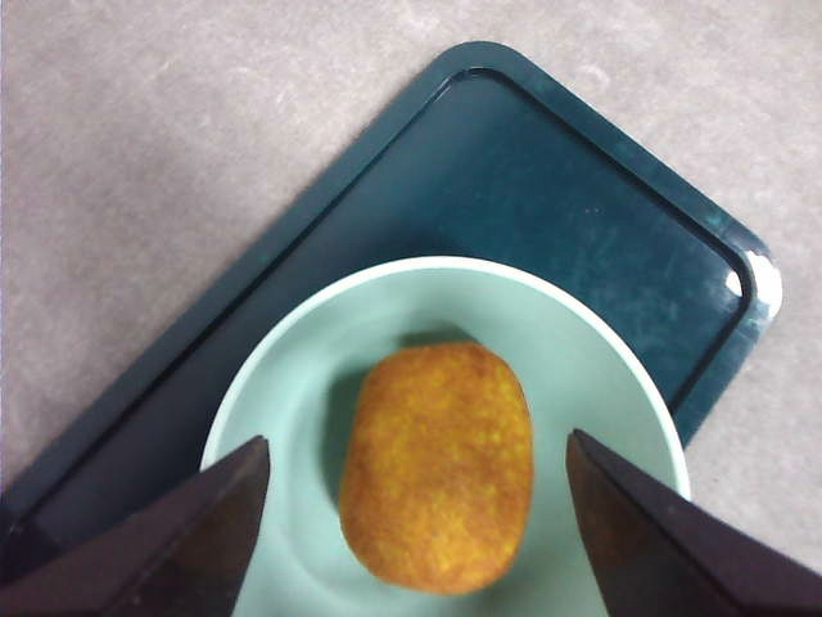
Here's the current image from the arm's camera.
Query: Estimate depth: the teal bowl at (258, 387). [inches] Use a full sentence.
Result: From the lens, the teal bowl at (258, 387) is about 6 inches away.
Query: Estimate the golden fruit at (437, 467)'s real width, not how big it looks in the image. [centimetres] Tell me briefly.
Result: Edge to edge, the golden fruit at (437, 467) spans 5 centimetres.
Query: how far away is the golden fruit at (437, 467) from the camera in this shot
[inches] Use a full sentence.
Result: In camera coordinates, the golden fruit at (437, 467) has a depth of 6 inches.
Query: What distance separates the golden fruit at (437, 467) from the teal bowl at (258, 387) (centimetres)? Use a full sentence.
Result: The actual distance between the golden fruit at (437, 467) and the teal bowl at (258, 387) is close to 5 centimetres.
